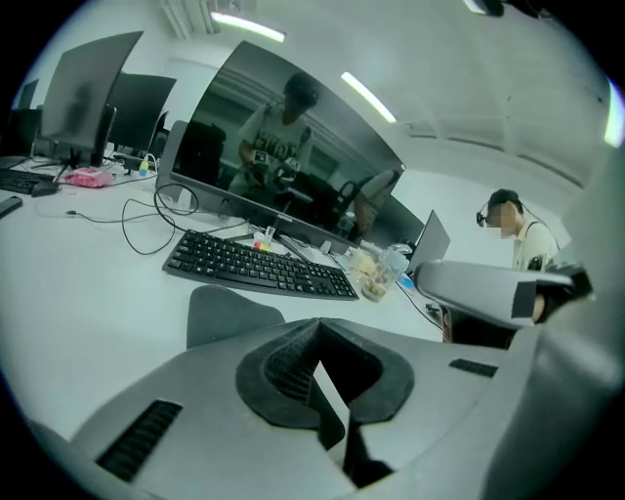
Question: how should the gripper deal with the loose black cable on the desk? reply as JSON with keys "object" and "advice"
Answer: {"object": "black cable", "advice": "Grip it lightly and lift slowly, without yanking, in case it's plugged in or snagged."}

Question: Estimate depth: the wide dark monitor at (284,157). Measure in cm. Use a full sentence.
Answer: The camera's distance to the wide dark monitor at (284,157) comes out to 31.2 centimetres.

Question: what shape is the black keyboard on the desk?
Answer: It's a long, flat rectangle.

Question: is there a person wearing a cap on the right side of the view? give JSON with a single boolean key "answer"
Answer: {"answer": true}

